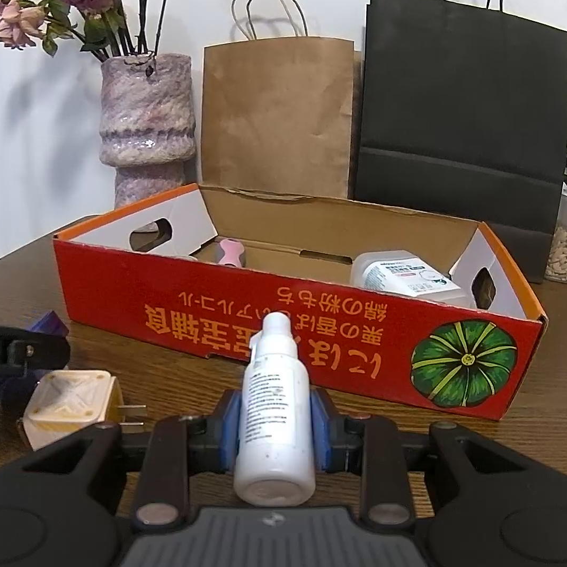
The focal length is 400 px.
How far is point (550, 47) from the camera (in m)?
0.29
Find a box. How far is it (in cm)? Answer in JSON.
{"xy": [390, 347], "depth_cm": 20.1}
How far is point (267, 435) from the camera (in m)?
0.12
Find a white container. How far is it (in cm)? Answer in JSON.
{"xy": [275, 461], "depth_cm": 10.6}
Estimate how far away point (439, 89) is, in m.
0.35
